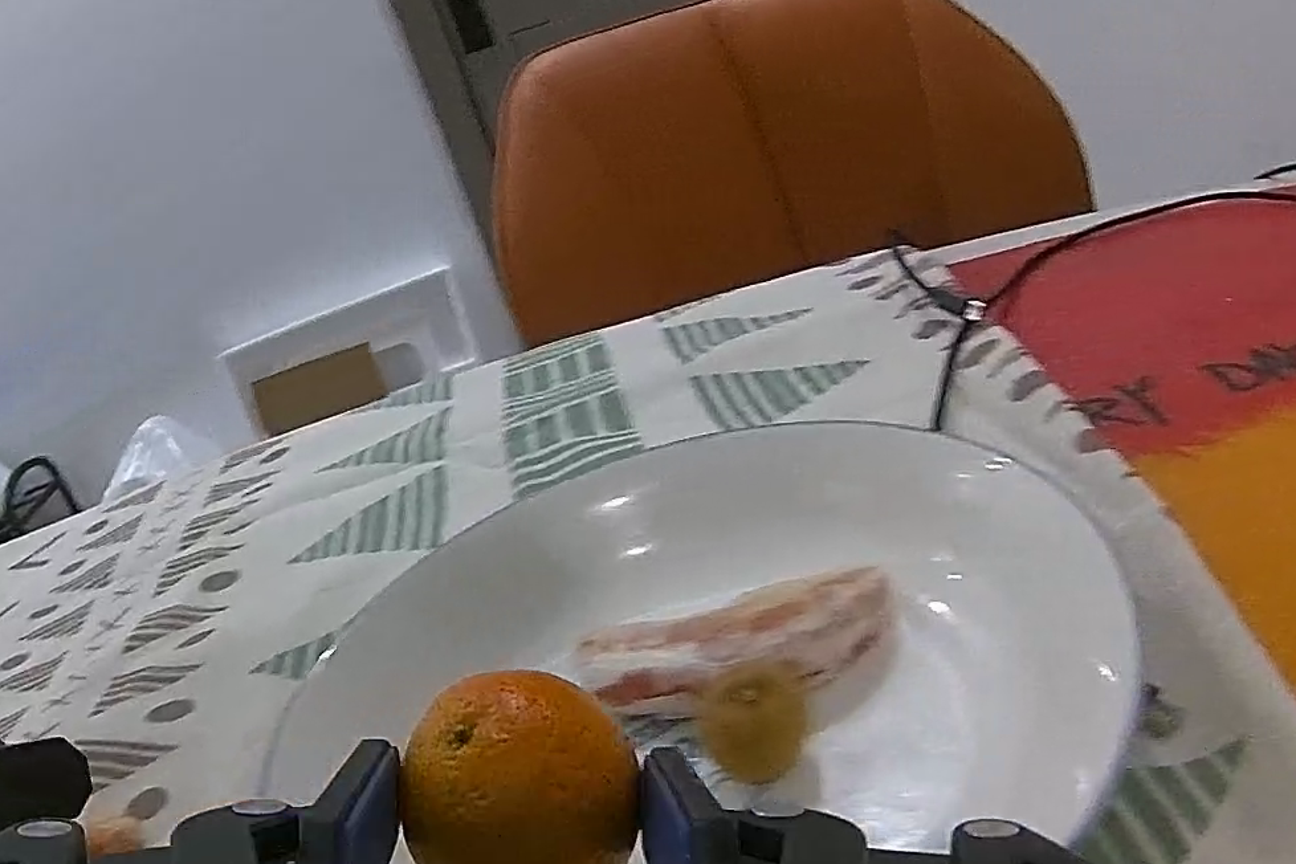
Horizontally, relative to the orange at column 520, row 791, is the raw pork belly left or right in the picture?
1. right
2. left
1
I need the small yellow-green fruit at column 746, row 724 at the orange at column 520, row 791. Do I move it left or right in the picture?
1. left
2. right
1
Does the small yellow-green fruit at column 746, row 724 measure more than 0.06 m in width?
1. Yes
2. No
2
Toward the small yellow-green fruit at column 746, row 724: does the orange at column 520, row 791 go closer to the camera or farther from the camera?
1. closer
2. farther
2
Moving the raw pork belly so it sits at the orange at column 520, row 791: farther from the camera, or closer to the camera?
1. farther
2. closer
2
